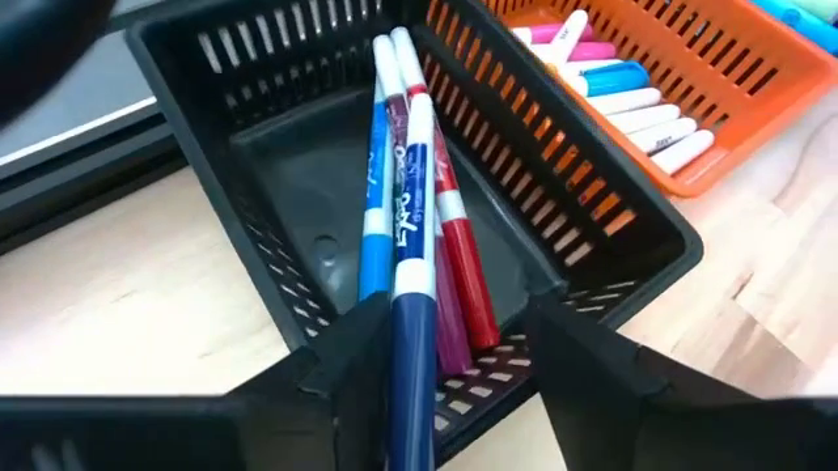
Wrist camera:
A list sorted from nearest to farthest from the camera puts the blue marker @ column 411, row 374 before the red-and-white marker @ column 485, row 334. Is that order wrong or correct?
(1) correct (2) wrong
Answer: 1
Which direction, left or right, do you sweep the white-bodied marker @ column 673, row 157 to get it farther from the gripper, as the camera sees it?
(1) left (2) right
Answer: 2
Which direction, right or left, would a camera pan that heads away from the black bin @ column 257, row 64?
(1) right (2) left
Answer: 1
Suppose one were moved onto the camera's line of sight to the other, both keeping their distances. Which of the blue marker @ column 411, row 374 or the red-and-white marker @ column 485, row 334 would do the blocking?
(1) the blue marker (2) the red-and-white marker
Answer: 1
Reading the image from its top edge downward, does the white-bodied marker @ column 673, row 157 come after the blue marker @ column 411, row 374?
(1) no (2) yes
Answer: 1
If the gripper closed right now aiming at the white-bodied marker @ column 673, row 157, on which side of the gripper, from the camera's view, would the white-bodied marker @ column 673, row 157 be left behind, left or right?
(1) right (2) left
Answer: 1
